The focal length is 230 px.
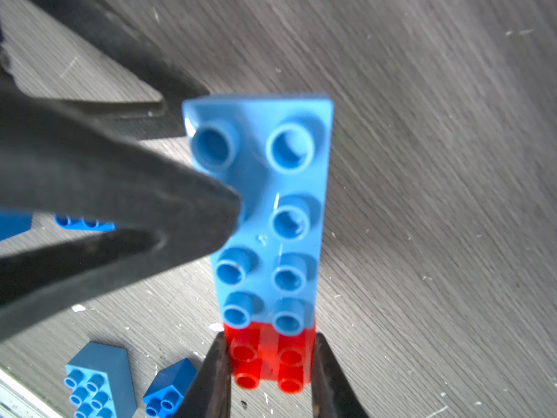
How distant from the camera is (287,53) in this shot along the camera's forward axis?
0.102 meters

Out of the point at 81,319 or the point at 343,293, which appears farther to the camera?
the point at 81,319

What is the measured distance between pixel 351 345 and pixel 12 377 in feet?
0.959

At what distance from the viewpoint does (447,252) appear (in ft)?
0.385

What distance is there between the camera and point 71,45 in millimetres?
115

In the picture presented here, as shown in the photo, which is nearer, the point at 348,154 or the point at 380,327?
the point at 348,154

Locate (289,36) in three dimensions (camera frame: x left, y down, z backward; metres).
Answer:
(-0.005, -0.068, -0.100)

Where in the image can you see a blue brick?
(282, 202)

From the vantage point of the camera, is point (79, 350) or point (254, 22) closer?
point (254, 22)

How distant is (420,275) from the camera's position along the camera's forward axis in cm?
12.3

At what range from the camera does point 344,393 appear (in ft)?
0.217

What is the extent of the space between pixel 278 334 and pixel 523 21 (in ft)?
0.462

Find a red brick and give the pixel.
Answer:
[271,358]

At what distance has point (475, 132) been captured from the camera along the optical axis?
0.100 metres

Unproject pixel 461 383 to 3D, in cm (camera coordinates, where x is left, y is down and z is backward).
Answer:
(-11.1, 9.9, -14.0)

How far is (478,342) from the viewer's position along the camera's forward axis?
0.130m

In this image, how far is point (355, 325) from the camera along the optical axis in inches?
5.45

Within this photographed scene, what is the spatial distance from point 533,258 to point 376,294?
0.076m

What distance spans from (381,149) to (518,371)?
14.6 cm
